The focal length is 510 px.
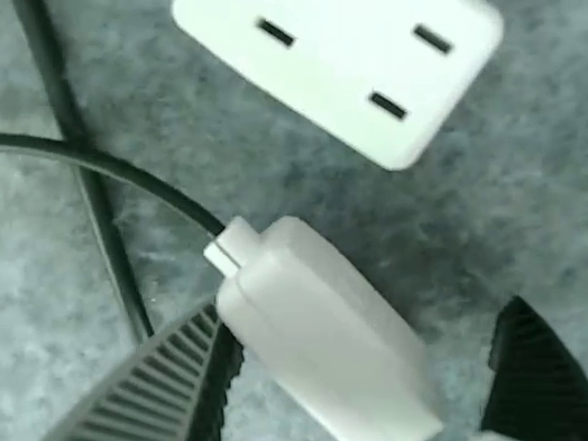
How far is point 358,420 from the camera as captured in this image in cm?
9.4

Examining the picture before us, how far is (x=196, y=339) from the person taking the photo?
100 millimetres

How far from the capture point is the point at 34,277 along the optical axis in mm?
122

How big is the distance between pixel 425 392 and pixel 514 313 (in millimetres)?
25

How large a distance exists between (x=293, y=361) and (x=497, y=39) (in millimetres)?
64

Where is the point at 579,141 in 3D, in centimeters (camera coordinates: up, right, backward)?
(1.7, 6.0, -10.6)

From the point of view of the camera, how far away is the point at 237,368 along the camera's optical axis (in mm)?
109

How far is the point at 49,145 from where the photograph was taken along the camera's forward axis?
10.5 cm

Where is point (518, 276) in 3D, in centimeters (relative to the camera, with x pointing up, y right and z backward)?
(-1.3, 5.2, -11.7)

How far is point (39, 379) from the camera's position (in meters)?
0.132

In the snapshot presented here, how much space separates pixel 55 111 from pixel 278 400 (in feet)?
0.285

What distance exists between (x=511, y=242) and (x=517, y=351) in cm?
3.4

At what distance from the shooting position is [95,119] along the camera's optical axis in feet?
0.353

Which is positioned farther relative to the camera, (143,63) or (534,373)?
(143,63)

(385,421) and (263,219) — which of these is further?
(263,219)

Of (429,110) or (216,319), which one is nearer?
(429,110)

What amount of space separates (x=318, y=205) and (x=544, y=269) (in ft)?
0.179

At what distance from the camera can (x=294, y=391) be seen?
0.094m

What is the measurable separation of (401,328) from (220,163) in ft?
0.168

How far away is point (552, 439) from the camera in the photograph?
68 millimetres

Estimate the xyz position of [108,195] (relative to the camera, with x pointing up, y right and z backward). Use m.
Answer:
(0.005, -0.041, -0.113)
